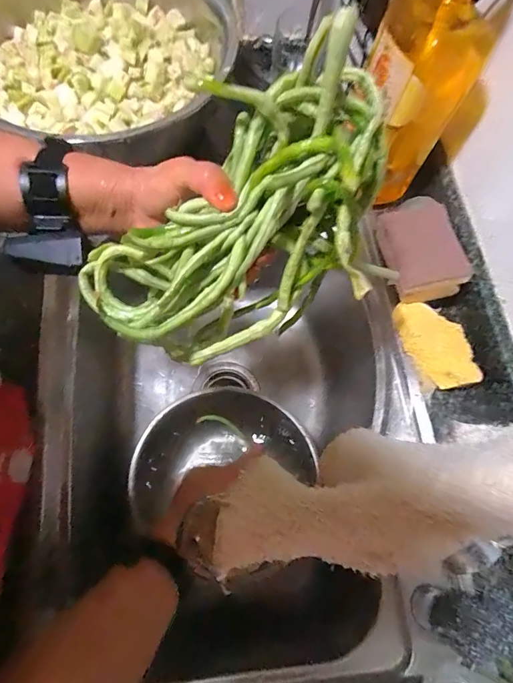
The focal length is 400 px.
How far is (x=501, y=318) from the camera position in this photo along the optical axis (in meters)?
0.456

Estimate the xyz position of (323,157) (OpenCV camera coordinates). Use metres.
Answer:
(0.040, -0.112, 0.256)

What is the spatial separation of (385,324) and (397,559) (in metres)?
0.361

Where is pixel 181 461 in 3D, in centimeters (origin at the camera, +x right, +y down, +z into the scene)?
(-11.0, 17.6, 55.8)

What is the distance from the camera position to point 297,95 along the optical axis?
0.858 feet

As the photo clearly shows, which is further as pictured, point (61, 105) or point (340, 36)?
point (61, 105)

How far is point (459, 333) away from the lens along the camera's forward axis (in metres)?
0.471

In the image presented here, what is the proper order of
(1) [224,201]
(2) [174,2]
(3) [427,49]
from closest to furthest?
(1) [224,201]
(3) [427,49]
(2) [174,2]

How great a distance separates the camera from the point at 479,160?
651 millimetres

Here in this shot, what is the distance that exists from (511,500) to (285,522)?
8.8 cm

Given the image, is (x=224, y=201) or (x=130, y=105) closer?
(x=224, y=201)

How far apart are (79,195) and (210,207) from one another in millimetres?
123

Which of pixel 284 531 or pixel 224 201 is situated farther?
pixel 224 201

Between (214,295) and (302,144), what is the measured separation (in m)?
0.113

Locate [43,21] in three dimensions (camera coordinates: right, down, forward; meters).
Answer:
(-0.282, -0.416, 0.526)

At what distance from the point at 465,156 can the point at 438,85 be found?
259mm

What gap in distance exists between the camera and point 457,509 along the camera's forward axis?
14.4 centimetres

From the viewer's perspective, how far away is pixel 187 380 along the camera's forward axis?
0.638m

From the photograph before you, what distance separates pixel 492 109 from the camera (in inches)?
22.56

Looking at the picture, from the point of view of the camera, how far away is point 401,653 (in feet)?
1.201

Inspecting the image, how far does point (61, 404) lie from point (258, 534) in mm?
317

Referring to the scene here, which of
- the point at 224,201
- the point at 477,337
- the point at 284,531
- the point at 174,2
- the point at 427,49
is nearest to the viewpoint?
the point at 284,531

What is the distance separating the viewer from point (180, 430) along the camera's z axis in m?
0.573
